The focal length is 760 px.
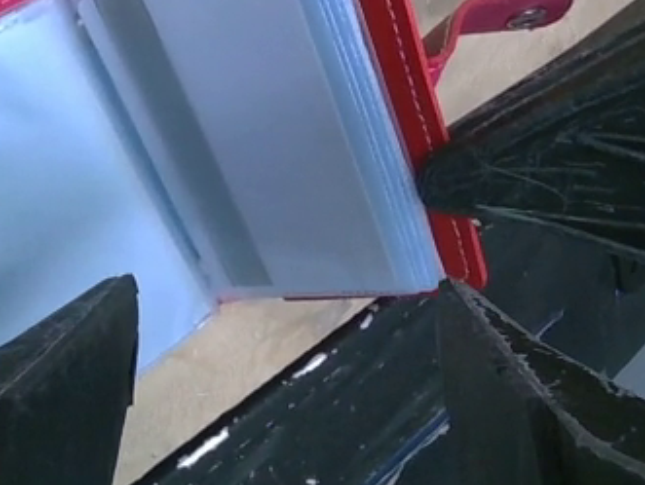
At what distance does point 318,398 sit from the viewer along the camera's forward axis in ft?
0.846

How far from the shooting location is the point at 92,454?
12.2cm

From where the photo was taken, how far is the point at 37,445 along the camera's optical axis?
98mm

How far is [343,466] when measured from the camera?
0.273m

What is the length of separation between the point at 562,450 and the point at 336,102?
0.095 meters

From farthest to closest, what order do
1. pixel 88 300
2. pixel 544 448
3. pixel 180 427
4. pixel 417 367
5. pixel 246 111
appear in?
pixel 417 367 > pixel 180 427 > pixel 246 111 > pixel 88 300 > pixel 544 448

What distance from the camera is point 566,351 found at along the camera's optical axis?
13.50 inches

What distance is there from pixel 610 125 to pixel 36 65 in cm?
12.3

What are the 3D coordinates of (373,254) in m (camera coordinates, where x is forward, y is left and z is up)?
(0.177, -0.012, -0.002)

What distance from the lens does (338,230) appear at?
17.6cm

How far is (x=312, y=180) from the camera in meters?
0.170

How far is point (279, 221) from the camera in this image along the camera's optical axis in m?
0.181

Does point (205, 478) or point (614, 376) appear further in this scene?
point (614, 376)

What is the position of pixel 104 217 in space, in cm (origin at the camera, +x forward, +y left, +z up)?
(18.4, 5.3, 0.6)

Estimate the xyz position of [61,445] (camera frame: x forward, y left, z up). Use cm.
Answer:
(10.8, 3.6, -2.8)

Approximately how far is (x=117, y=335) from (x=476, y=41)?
183mm

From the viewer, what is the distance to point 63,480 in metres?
0.109

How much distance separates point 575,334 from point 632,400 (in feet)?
0.875

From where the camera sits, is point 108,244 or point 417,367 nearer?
point 108,244

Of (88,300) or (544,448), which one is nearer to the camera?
(544,448)

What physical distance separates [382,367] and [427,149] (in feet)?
0.417

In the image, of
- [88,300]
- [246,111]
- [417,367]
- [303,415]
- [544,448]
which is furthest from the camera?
[417,367]

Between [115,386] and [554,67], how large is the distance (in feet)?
0.356
